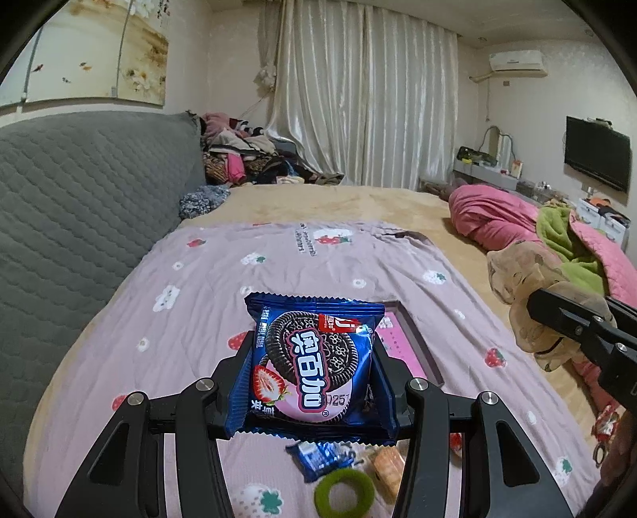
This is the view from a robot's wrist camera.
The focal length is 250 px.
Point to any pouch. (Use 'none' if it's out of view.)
(517, 279)
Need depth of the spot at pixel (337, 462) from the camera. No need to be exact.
~25 cm.
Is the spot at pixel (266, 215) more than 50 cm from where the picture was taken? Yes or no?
Yes.
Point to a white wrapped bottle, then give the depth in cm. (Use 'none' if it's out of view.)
none
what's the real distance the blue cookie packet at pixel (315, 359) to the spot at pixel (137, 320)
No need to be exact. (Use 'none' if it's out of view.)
~53 cm.
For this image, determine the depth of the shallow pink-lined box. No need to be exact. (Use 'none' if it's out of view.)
~45 cm.
